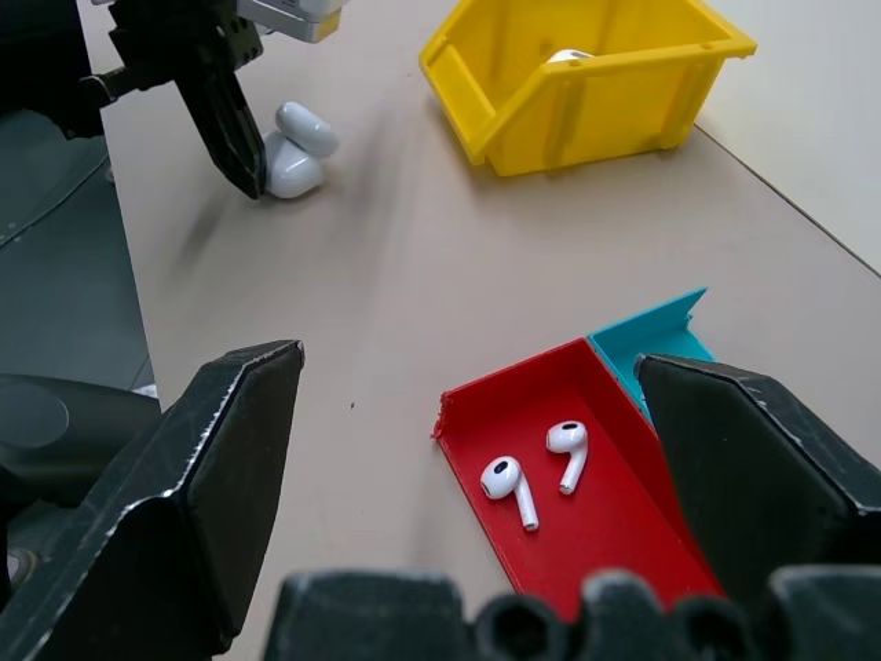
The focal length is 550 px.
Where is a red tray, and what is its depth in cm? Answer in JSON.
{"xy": [622, 522], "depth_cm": 21.3}
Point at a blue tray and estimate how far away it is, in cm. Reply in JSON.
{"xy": [658, 329], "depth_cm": 26.1}
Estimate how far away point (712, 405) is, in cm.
7.9
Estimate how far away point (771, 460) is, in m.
0.066
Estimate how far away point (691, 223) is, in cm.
32.3
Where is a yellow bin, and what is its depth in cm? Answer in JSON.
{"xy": [527, 113], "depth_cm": 30.1}
